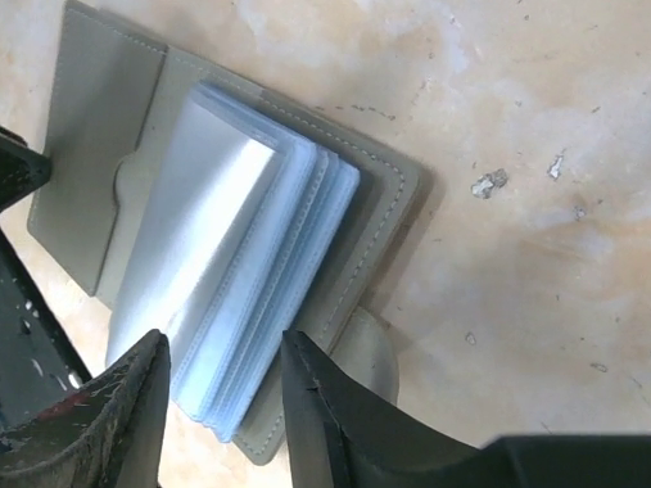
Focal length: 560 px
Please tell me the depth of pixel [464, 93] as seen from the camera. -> 14.8 cm, roughly.
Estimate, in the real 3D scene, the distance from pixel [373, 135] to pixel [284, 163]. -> Around 2.7 cm, point to point.
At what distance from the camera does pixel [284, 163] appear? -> That's 15.1 cm.
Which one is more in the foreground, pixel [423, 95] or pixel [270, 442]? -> Pixel [423, 95] is closer to the camera.
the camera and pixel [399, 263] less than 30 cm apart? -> Yes.
